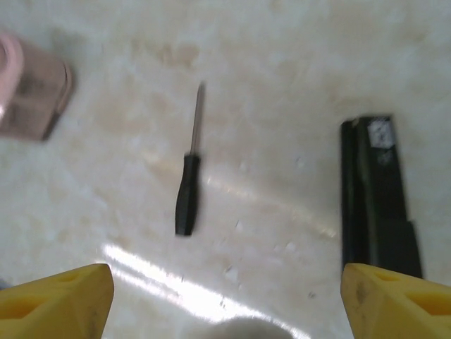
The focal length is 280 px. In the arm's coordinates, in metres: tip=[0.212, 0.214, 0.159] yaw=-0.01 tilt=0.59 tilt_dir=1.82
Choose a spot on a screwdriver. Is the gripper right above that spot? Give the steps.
Screwdriver: at (189, 191)
Going straight down, the gripper lands at: (256, 232)
Gap right in the picture: about -0.059 m
Gap up in the picture: about 0.036 m
Picture right, in the arm's axes = (cos(yaw), sin(yaw)) = (cos(-0.01), sin(-0.01)) = (1.000, -0.010)
Picture up, in the arm's axes = (-sin(yaw), cos(yaw)) = (0.010, 1.000)
Move = gap right * picture right + gap up * picture up = -0.059 * (1.000, -0.010) + 0.036 * (0.010, 1.000) = (-0.059, 0.037) m
New position = tip + move = (0.212, 0.214) + (-0.059, 0.037) = (0.153, 0.251) m
Distance to move = sqrt((-0.059)^2 + 0.037^2) = 0.070 m
Lined up (within 0.02 m)? 0.070 >= 0.02, so no
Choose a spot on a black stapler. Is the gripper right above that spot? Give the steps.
Black stapler: at (377, 198)
Going straight down, the gripper lands at: (256, 232)
Gap right in the picture: about 0.088 m
Gap up in the picture: about 0.028 m
Picture right, in the arm's axes = (cos(yaw), sin(yaw)) = (cos(-0.01), sin(-0.01)) = (1.000, -0.010)
Picture up, in the arm's axes = (-sin(yaw), cos(yaw)) = (0.010, 1.000)
Move = gap right * picture right + gap up * picture up = 0.088 * (1.000, -0.010) + 0.028 * (0.010, 1.000) = (0.088, 0.027) m
New position = tip + move = (0.212, 0.214) + (0.088, 0.027) = (0.300, 0.241) m
Distance to move = sqrt(0.088^2 + 0.027^2) = 0.092 m
Lined up (within 0.02 m)? 0.092 >= 0.02, so no
